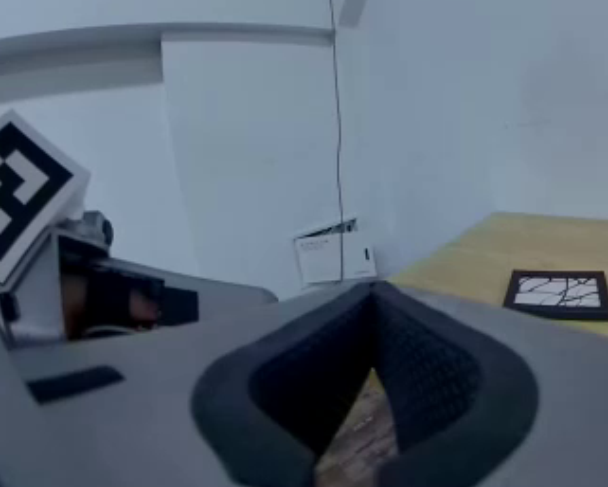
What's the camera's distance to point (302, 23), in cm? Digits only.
85.1
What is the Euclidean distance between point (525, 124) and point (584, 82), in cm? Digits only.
18.2
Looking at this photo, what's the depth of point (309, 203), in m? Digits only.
1.108
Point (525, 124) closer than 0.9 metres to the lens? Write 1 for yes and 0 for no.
1
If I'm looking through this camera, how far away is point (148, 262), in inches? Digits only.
40.7
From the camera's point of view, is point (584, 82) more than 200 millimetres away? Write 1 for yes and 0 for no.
1
